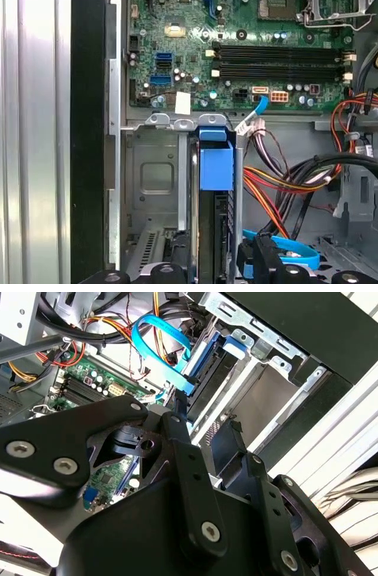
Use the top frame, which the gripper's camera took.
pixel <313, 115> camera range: 35.4 cm
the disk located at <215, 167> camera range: 20.1 cm
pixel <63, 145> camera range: 35.9 cm
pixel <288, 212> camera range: 30.1 cm
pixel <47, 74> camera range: 35.4 cm
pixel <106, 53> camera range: 18.4 cm
